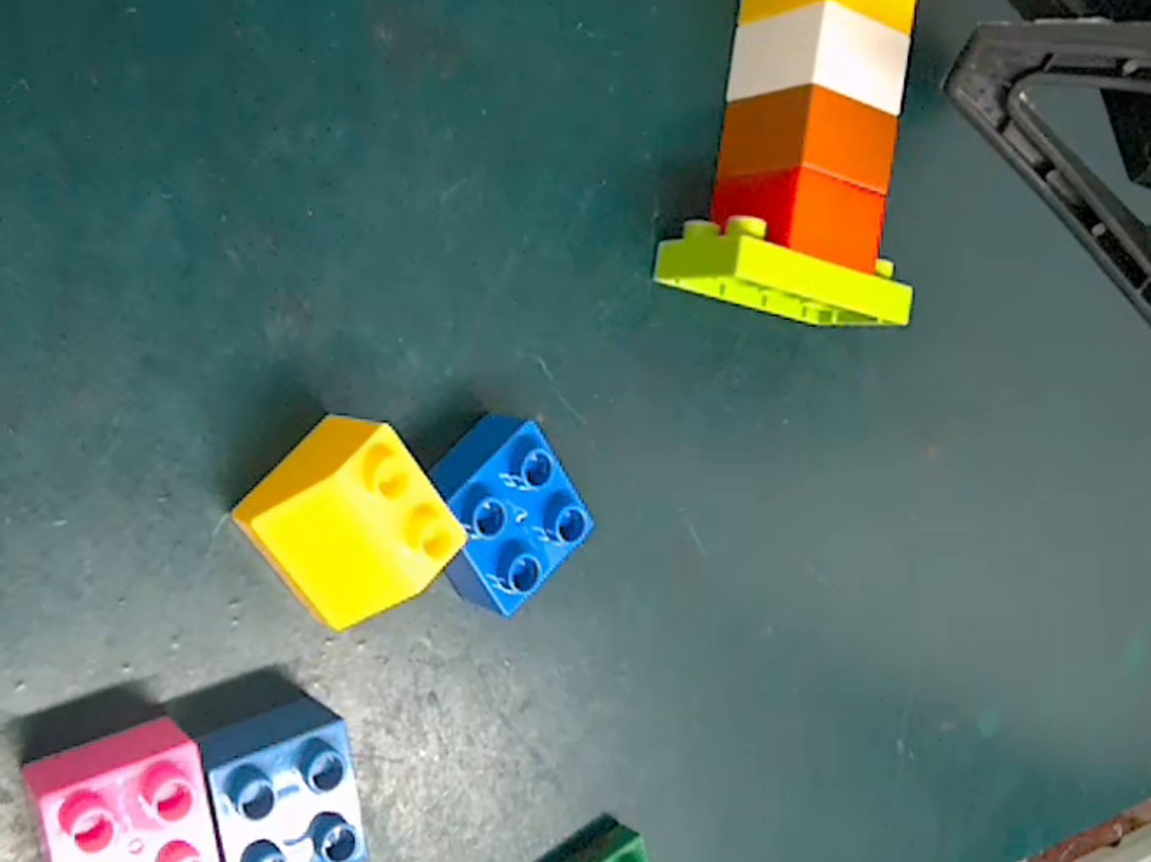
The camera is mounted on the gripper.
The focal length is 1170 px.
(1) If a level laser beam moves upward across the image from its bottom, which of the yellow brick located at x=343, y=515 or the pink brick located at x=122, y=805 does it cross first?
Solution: The pink brick
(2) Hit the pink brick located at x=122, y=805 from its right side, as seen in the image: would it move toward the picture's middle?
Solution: No
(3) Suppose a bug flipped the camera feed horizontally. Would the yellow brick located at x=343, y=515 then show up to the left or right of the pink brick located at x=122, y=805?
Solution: Left
